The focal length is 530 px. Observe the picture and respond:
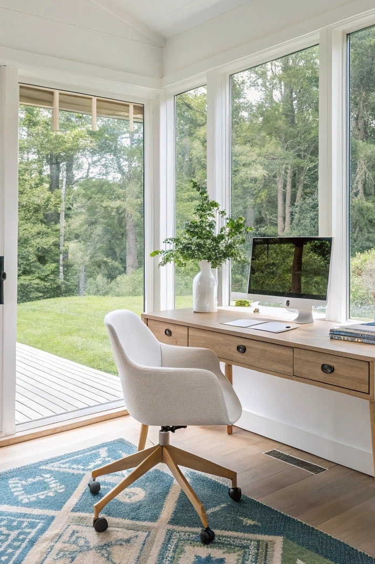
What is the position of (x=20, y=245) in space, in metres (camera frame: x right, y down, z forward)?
(-1.02, -0.23, 3.32)

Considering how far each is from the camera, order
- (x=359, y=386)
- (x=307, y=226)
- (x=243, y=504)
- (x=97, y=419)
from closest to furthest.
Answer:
(x=359, y=386) → (x=243, y=504) → (x=307, y=226) → (x=97, y=419)

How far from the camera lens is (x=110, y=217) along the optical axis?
3.72 meters

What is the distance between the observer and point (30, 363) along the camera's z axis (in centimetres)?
338

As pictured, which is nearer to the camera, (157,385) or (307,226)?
(157,385)

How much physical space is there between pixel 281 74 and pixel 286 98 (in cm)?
16

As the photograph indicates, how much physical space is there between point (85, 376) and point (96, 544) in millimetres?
1580

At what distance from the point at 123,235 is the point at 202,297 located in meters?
0.96

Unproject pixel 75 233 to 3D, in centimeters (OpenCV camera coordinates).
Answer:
(-73, -32, 355)

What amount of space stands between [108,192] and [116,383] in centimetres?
132

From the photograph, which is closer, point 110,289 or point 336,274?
point 336,274

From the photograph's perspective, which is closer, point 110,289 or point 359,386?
point 359,386

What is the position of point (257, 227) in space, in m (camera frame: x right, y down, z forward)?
(0.43, -0.34, 3.28)

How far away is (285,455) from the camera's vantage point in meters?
2.93

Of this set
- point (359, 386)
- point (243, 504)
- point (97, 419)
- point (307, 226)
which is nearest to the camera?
point (359, 386)

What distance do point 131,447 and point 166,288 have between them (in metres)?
1.28

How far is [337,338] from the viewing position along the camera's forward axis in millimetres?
2230

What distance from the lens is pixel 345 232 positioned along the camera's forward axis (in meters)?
2.76

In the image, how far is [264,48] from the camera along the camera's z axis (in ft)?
9.93

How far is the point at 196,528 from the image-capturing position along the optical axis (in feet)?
7.27

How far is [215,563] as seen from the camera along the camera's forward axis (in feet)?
6.51

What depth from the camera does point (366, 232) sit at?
2.68m

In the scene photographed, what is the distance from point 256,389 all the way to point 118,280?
123 cm
